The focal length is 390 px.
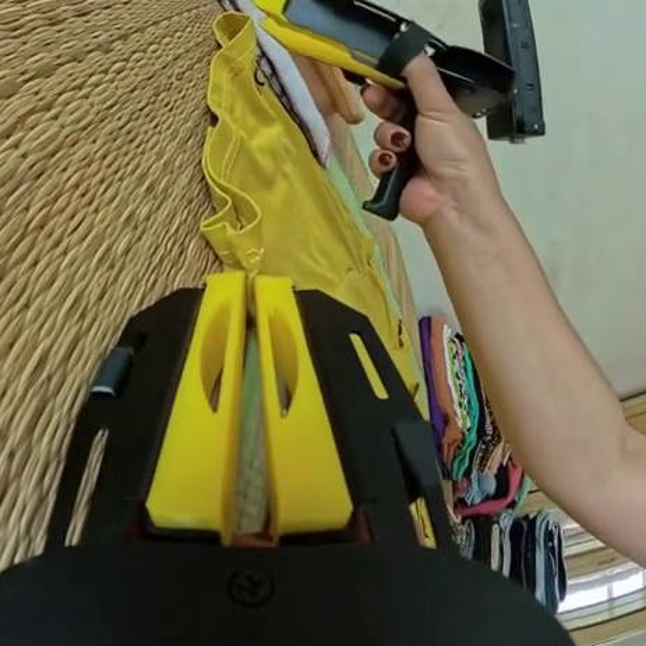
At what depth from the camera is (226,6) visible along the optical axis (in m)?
0.392

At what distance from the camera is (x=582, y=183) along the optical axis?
1.237m

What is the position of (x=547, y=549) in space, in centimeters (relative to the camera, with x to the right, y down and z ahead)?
(114.0, 110.3, 161.9)

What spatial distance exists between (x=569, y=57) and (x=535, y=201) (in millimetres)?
528

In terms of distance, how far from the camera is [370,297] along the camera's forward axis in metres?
0.734

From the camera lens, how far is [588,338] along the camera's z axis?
1908mm

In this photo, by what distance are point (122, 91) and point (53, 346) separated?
0.166 metres

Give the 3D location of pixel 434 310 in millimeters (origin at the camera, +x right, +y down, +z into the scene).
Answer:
(508, -52, 1764)

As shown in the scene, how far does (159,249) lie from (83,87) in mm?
102

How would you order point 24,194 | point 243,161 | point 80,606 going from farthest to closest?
point 243,161 > point 24,194 > point 80,606

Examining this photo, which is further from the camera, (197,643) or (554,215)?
(554,215)

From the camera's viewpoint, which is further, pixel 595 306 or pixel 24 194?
pixel 595 306

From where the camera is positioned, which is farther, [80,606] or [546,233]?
[546,233]

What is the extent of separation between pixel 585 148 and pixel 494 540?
173.6cm

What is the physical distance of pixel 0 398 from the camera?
0.102 meters

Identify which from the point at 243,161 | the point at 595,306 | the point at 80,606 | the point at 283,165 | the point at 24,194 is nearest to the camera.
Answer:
the point at 80,606

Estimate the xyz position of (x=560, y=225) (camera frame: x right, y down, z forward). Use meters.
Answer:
(0.943, -0.356, 1.383)

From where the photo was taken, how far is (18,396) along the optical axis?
10.9 cm

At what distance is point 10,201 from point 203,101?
23.1 centimetres

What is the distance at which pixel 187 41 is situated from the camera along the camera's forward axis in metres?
0.287

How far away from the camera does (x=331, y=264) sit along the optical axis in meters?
0.520

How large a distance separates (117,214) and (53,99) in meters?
0.068

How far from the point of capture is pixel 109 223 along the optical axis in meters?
0.169
